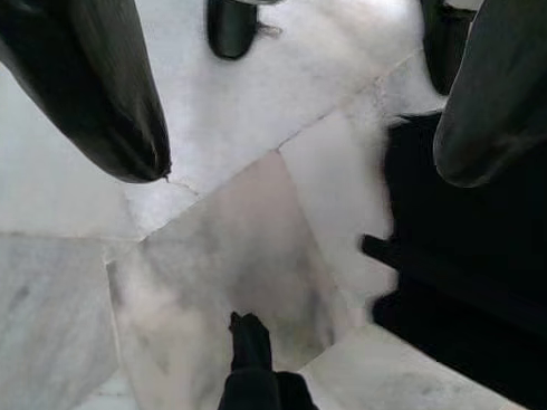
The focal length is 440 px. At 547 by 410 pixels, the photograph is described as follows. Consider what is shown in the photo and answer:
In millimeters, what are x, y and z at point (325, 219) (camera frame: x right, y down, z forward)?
(78, 22, 669)

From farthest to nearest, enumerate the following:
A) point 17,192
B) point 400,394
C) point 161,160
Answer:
point 400,394
point 17,192
point 161,160

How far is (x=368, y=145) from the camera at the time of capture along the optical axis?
664 millimetres

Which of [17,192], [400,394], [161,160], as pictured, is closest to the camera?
[161,160]

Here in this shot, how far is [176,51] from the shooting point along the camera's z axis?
606 mm

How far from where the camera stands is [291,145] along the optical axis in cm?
64.8

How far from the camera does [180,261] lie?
64.6 centimetres

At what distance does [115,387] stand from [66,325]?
117 millimetres

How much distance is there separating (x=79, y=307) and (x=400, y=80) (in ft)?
1.87

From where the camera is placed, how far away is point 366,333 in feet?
2.29

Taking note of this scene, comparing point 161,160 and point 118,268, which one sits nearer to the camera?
point 161,160

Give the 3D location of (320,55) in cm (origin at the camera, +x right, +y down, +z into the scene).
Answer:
(6.8, -21.5, 63.5)

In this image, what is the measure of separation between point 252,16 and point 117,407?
58.4 centimetres

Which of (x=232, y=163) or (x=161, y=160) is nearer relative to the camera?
(x=161, y=160)

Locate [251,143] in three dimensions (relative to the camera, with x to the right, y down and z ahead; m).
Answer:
(-0.031, -0.088, 0.639)

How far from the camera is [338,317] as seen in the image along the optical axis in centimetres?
68.7

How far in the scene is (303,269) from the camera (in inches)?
26.47

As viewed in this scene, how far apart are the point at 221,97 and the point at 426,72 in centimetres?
31.0

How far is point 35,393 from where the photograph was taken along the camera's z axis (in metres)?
0.65

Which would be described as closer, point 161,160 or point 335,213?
point 161,160

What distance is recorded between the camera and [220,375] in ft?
2.23

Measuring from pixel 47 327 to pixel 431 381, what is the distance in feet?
1.99

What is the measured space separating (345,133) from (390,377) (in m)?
0.40
